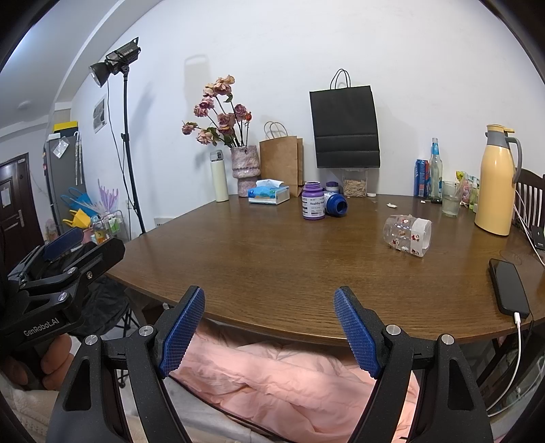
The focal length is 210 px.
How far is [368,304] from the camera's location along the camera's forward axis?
0.239 meters

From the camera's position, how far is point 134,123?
3.989 ft

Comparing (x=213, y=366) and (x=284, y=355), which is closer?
(x=213, y=366)

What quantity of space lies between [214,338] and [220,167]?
2.359ft

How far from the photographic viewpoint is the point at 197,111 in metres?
0.803

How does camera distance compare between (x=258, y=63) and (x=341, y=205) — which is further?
(x=258, y=63)

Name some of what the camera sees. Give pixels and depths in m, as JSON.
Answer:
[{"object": "toppled cup", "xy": [407, 234], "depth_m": 0.319}]

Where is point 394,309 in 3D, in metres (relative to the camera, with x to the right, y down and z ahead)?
(0.159, 0.100, 0.218)

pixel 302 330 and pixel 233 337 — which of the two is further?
pixel 233 337

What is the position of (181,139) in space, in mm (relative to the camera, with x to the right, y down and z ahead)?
(-534, -552, 1111)

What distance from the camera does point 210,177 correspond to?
1131 millimetres

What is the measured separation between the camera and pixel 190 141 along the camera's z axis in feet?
3.580

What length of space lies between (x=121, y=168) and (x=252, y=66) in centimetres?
133.8

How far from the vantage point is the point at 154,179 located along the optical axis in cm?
131.5

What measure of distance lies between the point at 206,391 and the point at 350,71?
112.1cm

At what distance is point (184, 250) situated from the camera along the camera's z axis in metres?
0.459

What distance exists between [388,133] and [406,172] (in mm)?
188

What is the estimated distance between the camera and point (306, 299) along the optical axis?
0.267m
